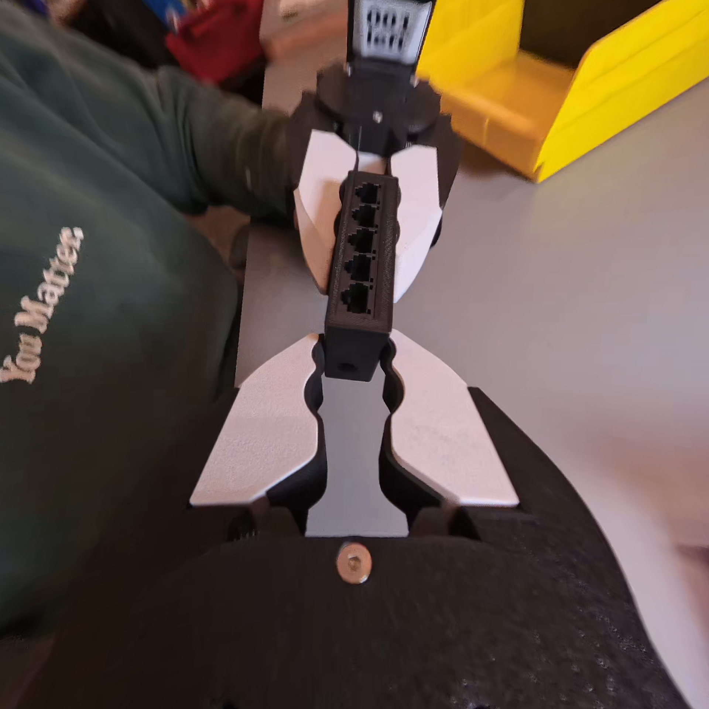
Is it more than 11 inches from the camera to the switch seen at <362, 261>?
No.
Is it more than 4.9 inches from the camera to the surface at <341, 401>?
Yes.
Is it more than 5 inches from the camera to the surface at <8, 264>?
Yes.
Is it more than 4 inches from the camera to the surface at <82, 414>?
Yes.
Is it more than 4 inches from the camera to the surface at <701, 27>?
Yes.
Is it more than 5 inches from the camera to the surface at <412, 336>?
Yes.
